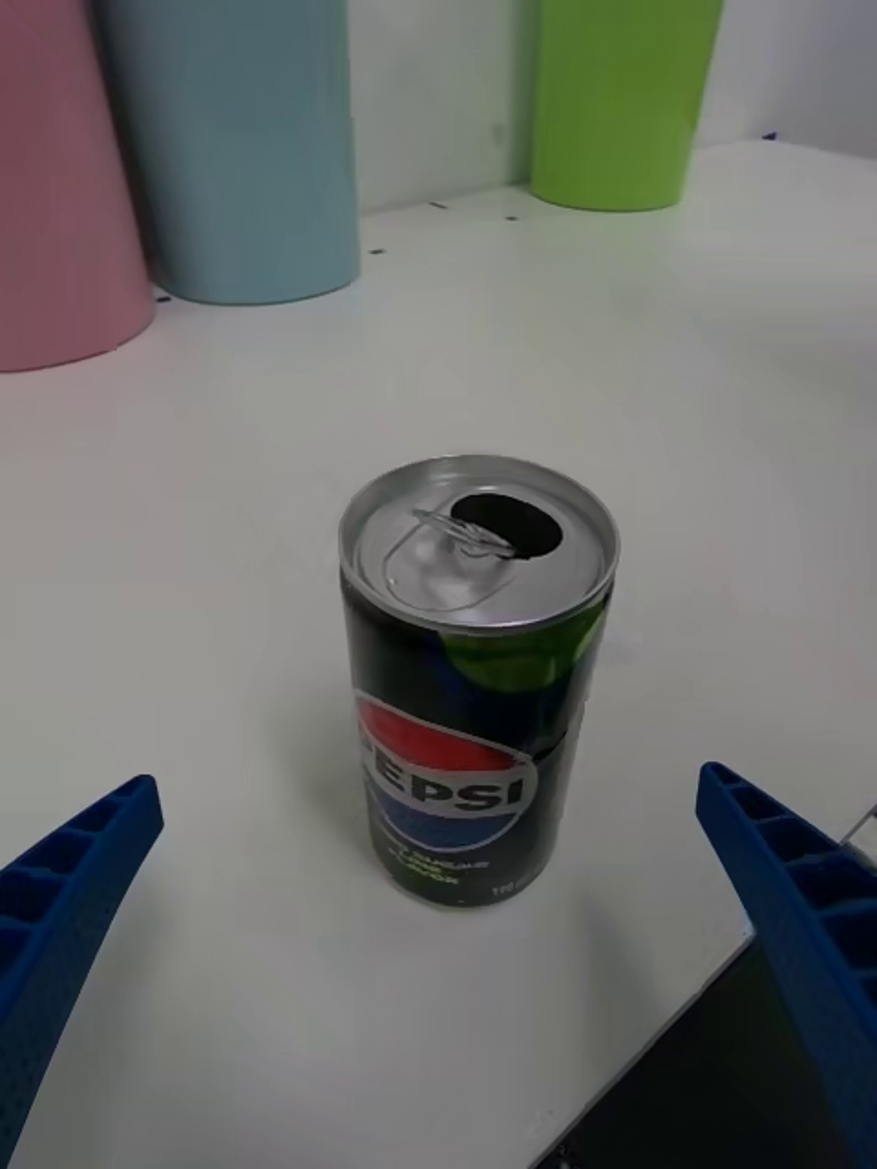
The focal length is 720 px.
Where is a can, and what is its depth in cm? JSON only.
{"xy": [479, 678], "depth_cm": 12.3}
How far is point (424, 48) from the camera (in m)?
0.613
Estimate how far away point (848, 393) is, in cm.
39.7
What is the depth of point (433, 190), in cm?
69.5
